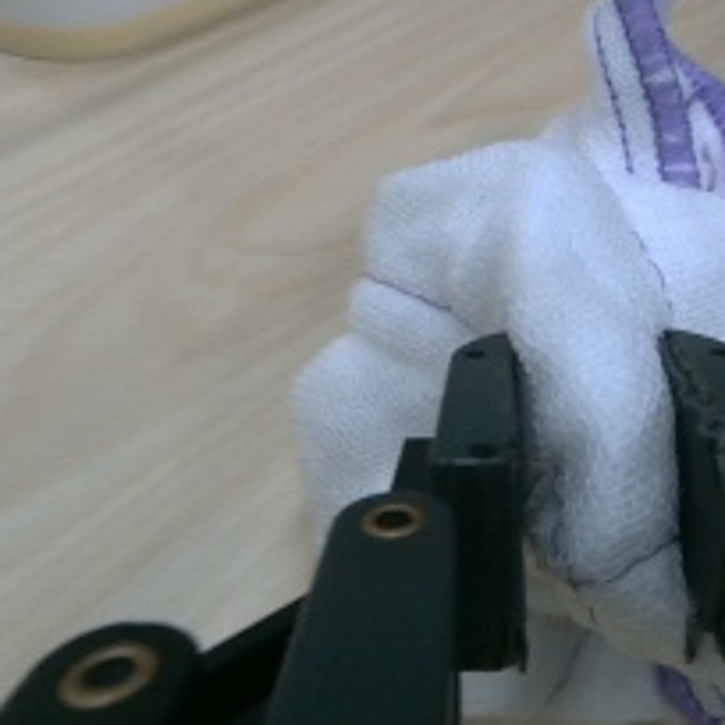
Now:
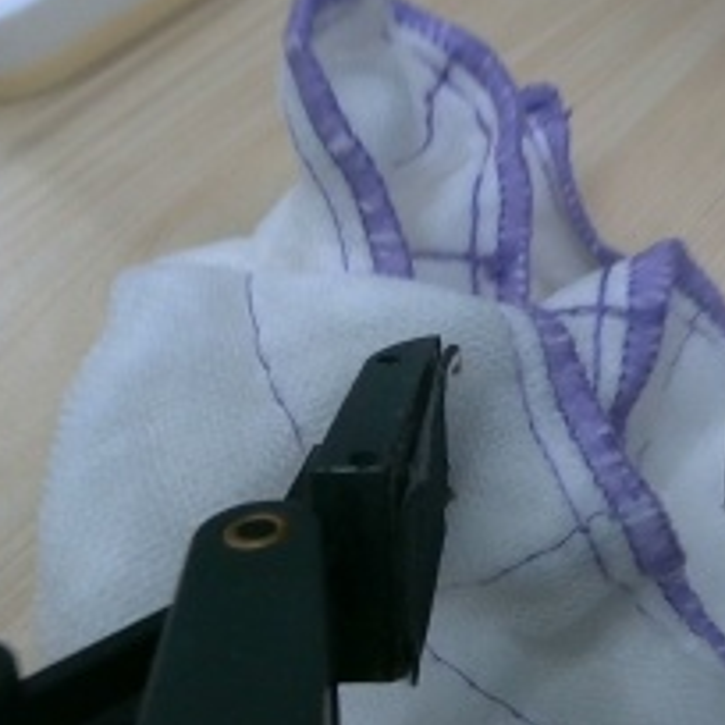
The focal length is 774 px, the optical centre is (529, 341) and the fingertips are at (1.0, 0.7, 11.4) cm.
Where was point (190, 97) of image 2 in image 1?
[274, 85]
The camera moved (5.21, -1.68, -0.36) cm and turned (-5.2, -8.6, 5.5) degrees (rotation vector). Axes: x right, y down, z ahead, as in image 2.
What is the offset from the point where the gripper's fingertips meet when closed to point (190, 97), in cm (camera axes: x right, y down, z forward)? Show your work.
Match in image 1: (274, 85)
Lens distortion: small
With the camera's turn undone = (274, 85) rotated by (5.2, 8.6, -5.5) degrees = (365, 37)
Shift in x = 365 - 190 = 175 px
Pixels from centre = 365 - 529 = -164 px
Depth = (focal length * move right - pixels from centre * move ahead) / shift = (774 * 5.21 - (-164) * (-0.36)) / 175 = (4032.54 - 59.04) / 175 = 3973.5 / 175 = 22.7 cm
Right of the camera = (x - centre x) * depth / focal length = (190 - 529) * 22.7 / 774 = -9.9 cm
Down from the camera = (y - centre y) * depth / focal length = (97 - 341) * 22.7 / 774 = -7.2 cm
From the fingertips = (right, down, depth) - fingertips = (-9.9, -7.2, 22.7) - (1.0, 0.7, 11.4) = (-10.9, -7.9, 11.3) cm
Would the fingertips close on that exact spot? no
